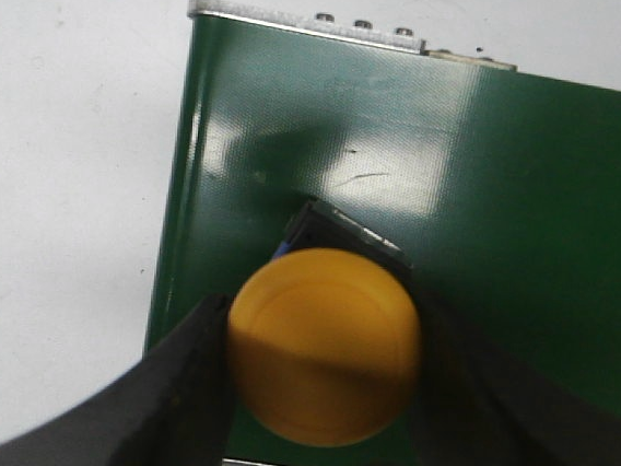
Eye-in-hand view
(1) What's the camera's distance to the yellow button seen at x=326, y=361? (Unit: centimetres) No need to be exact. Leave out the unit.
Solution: 11
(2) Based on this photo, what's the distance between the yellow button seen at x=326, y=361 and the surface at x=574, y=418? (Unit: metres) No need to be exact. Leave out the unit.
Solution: 0.05
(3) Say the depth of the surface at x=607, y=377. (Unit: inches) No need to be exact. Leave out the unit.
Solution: 8
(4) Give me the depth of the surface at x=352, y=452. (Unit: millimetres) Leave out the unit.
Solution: 199
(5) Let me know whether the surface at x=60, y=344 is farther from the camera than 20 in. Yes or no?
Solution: no
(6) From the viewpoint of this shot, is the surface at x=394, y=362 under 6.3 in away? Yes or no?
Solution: yes
